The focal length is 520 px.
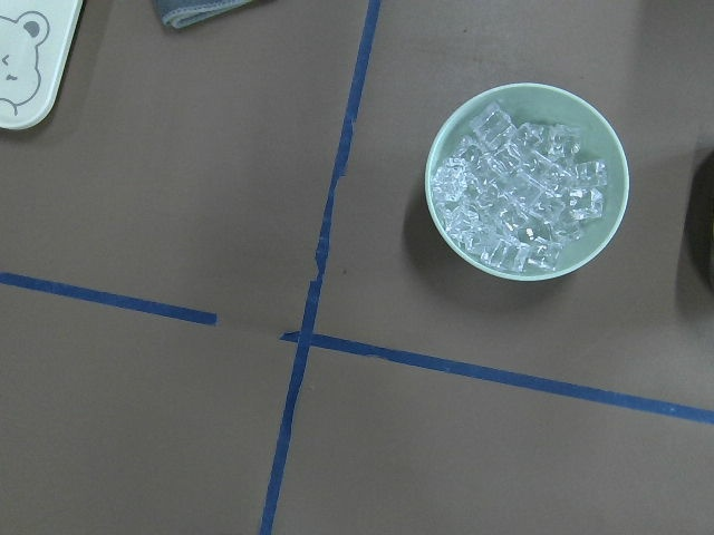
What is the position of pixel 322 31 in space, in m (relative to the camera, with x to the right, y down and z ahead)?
(-0.029, -0.191, 0.421)

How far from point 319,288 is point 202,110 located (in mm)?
174

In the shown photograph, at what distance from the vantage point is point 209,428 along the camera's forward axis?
15.92 inches

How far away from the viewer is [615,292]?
15.58 inches

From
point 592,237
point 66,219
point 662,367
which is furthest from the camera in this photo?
point 66,219

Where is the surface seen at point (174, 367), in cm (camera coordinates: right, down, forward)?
(-14.6, 8.1, 40.9)

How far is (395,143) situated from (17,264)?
0.324 meters

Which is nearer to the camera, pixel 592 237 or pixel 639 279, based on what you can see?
pixel 592 237

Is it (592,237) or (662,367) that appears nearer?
(592,237)

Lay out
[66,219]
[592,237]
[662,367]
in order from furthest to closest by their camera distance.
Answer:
[66,219], [662,367], [592,237]

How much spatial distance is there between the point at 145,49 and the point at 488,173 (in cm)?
29.8

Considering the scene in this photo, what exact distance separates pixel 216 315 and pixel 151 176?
0.414 ft

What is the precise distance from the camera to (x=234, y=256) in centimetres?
41.2

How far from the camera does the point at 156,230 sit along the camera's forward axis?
417mm

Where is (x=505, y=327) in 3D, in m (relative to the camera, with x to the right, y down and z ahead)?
(0.114, 0.047, 0.398)

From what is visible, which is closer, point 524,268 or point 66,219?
point 524,268

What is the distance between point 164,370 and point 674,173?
0.428 meters

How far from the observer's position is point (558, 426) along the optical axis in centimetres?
39.1

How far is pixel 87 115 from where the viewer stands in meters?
0.426

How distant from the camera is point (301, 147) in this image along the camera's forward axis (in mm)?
415

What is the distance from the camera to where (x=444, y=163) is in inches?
14.60

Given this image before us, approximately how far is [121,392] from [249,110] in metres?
0.248

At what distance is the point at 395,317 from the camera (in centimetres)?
40.3
